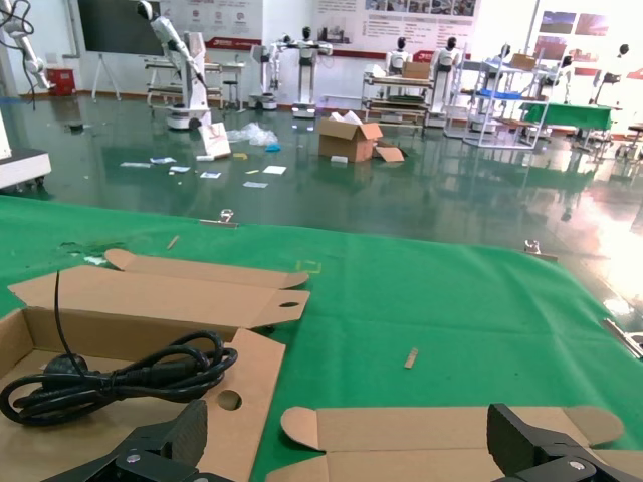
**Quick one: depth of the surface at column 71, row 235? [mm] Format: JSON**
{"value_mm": 665}

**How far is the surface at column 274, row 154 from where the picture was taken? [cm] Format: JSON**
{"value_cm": 406.7}

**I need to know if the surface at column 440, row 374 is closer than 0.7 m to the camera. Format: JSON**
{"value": true}

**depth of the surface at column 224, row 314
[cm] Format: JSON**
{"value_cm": 43.8}

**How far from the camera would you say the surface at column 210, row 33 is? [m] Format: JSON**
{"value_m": 5.338}

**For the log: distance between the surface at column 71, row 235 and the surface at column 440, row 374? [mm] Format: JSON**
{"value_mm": 625}

